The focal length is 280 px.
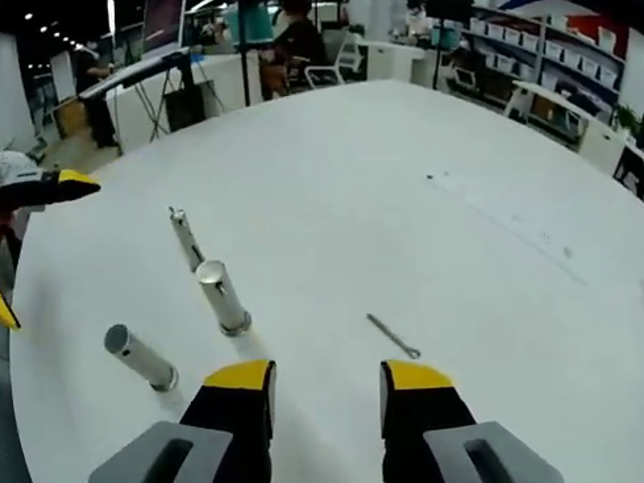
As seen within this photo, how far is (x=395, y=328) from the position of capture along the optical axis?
0.201 m

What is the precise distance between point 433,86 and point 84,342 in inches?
158.29

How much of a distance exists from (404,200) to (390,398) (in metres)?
0.273

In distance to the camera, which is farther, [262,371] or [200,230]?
[200,230]

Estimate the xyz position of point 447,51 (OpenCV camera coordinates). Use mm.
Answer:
(1734, -2583, 2898)

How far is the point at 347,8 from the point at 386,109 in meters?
5.860

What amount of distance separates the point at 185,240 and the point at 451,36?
4.230 metres

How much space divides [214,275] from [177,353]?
0.275 feet

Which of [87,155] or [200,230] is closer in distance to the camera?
[200,230]

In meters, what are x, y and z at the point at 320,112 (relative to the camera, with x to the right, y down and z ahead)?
(-0.001, -0.278, 0.559)

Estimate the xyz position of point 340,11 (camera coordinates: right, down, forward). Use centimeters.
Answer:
(41.7, -471.5, 428.1)

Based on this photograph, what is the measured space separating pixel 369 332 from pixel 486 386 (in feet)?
0.336

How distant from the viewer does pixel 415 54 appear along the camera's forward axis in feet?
9.228

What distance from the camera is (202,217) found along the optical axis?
29.8cm

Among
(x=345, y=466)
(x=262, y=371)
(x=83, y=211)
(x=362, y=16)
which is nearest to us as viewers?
(x=262, y=371)

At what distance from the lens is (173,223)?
0.657 ft

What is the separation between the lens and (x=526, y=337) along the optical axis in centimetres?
18.4

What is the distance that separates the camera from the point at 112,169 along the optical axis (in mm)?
413

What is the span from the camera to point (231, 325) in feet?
0.618

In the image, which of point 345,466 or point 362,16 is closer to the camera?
point 345,466

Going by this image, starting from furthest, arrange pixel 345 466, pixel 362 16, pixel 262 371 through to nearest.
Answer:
pixel 362 16
pixel 345 466
pixel 262 371

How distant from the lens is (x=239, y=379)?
3.49 inches

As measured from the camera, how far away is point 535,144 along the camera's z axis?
1.735ft
